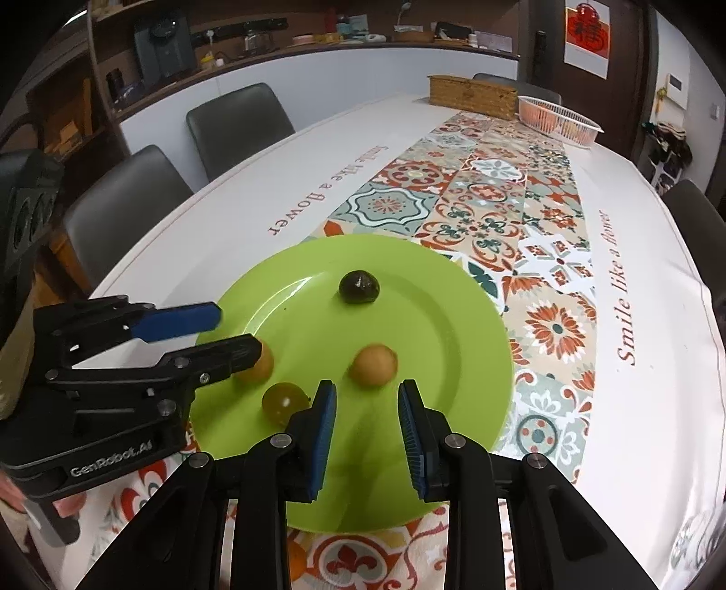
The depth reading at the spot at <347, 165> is 38 cm.
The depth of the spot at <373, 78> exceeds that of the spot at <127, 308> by 118 cm.
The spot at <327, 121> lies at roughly 57 cm from the camera.
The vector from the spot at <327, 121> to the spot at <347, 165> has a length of 32 cm.
